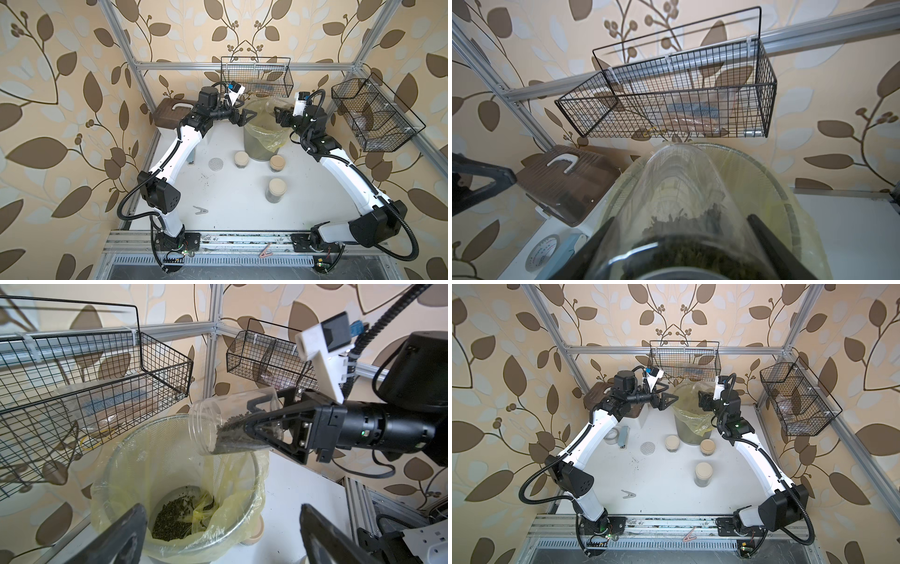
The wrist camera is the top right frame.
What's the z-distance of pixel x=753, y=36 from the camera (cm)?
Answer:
31 cm
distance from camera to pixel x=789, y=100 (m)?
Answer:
0.36 m
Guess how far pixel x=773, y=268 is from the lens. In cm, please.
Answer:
7 cm
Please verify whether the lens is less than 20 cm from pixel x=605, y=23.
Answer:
Nope
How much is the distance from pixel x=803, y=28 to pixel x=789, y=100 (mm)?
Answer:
135 mm
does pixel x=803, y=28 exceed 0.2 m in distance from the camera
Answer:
Yep
